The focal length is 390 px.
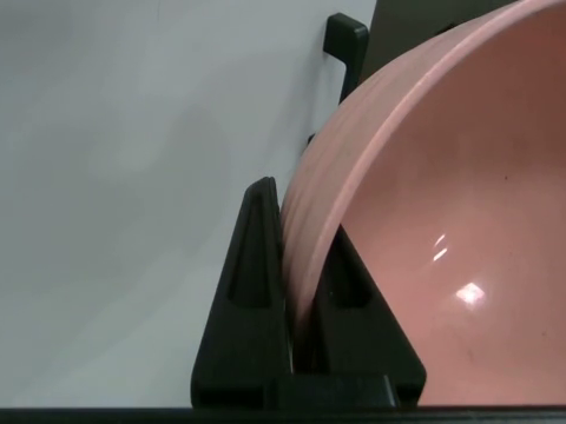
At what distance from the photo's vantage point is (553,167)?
0.157m

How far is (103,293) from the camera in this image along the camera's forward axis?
0.727 ft

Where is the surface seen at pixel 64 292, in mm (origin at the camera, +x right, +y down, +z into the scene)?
(-116, 43, 199)

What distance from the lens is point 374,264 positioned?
0.524 ft

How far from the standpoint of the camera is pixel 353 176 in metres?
0.083

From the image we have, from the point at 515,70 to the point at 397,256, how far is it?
0.077 m

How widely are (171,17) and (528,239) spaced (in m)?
0.174

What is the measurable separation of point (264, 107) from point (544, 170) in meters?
0.142

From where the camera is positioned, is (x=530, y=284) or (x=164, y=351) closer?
(x=530, y=284)

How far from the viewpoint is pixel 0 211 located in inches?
5.86

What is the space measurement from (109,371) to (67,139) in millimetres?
194

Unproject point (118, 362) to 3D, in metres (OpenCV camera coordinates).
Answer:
(-0.121, 0.110, 0.276)

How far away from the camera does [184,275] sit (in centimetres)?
27.3

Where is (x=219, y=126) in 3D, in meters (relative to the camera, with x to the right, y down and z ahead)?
(-0.035, -0.047, 0.213)

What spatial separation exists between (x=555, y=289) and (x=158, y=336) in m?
0.255

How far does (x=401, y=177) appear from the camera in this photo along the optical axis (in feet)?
0.501

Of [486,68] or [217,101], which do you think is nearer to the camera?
[486,68]

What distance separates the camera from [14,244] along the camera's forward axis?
0.530 feet

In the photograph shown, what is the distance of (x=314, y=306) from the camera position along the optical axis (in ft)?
0.276

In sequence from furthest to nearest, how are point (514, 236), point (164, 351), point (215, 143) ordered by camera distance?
point (164, 351) > point (215, 143) > point (514, 236)

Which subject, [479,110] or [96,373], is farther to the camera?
[96,373]

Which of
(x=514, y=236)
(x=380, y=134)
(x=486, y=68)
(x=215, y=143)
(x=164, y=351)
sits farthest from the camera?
(x=164, y=351)

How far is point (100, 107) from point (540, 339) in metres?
0.206
